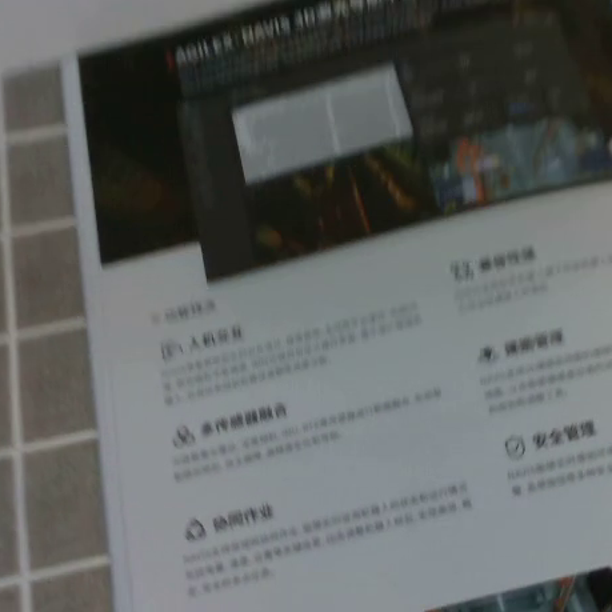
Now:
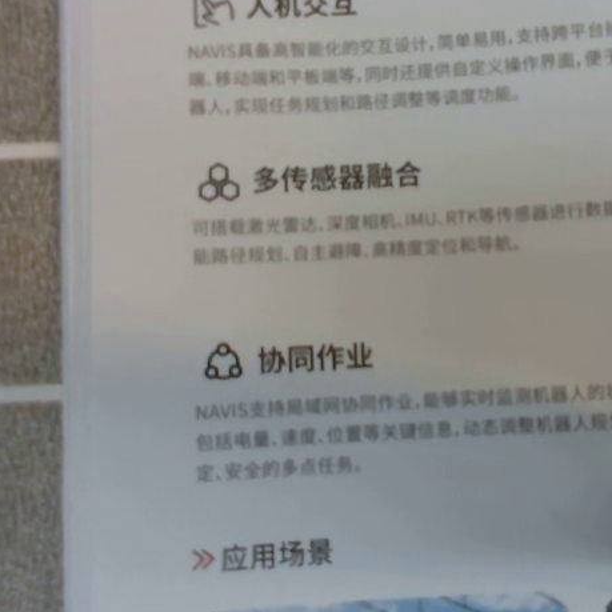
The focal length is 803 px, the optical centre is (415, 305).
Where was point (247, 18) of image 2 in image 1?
[189, 350]
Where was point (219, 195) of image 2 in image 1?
[184, 442]
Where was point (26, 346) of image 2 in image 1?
[87, 539]
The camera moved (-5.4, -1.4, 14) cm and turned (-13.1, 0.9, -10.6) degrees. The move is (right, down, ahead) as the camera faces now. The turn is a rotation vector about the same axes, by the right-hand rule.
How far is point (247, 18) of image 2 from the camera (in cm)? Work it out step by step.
Same point in image 1: (189, 350)
Lens distortion: small
With the camera's turn undone = (189, 350) rotated by (13.1, -0.9, 10.6) degrees = (184, 121)
Shift in y = 121 - 18 = 103 px
Pixels from centre = 121 - 305 = -184 px
Depth = (focal length * move down - pixels from centre * move ahead) / shift = (803 * (-1.4) - (-184) * 14) / 103 = (-1124.2 - (-2576)) / 103 = 1451.8 / 103 = 14.1 cm
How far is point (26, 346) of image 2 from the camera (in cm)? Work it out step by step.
Same point in image 1: (87, 539)
Lens distortion: small
With the camera's turn undone = (87, 539) rotated by (13.1, -0.9, 10.6) degrees = (63, 288)
Shift in y = 288 - 346 = -58 px
Pixels from centre = 288 - 305 = -17 px
Depth = (focal length * move down - pixels from centre * move ahead) / shift = (803 * (-1.4) - (-17) * 14) / (-58) = (-1124.2 - (-238)) / (-58) = -886.2 / (-58) = 15.3 cm
